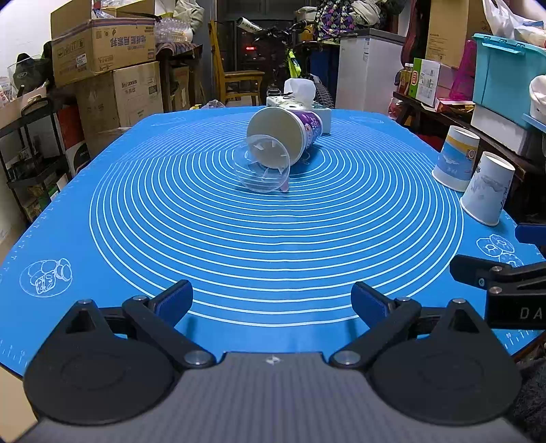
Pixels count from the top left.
depth of pixel (156,224)
A. 41.9 centimetres B. 12.8 centimetres C. 23.2 centimetres D. 76.0 centimetres
C

Let me know the depth of pixel (446,45).
A. 69.8 centimetres B. 144.1 centimetres
A

Can you estimate how far pixel (360,183) is from pixel (396,92)?
A. 78.8 centimetres B. 119.8 centimetres
B

